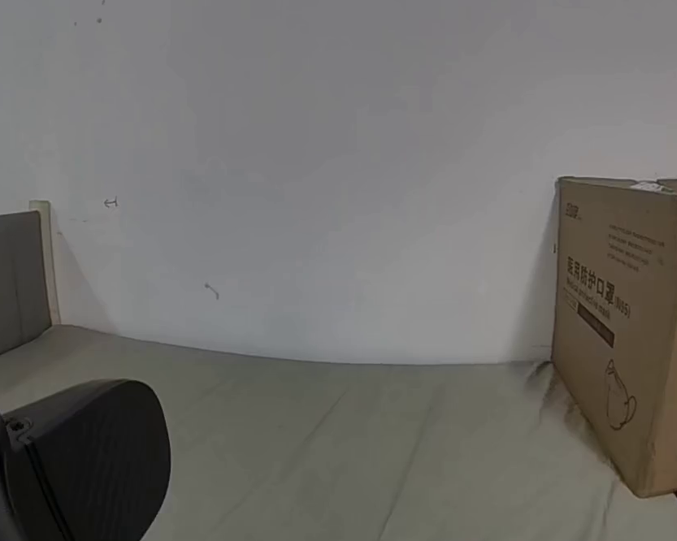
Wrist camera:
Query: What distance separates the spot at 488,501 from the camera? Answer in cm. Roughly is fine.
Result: 67 centimetres
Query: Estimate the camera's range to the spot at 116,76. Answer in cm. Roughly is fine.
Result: 121 centimetres
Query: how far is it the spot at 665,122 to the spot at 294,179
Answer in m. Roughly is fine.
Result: 1.01 metres
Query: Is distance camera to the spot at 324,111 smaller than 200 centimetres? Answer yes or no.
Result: yes
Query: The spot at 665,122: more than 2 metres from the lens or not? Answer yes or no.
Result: no
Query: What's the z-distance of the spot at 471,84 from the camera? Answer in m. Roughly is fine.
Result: 1.04 metres
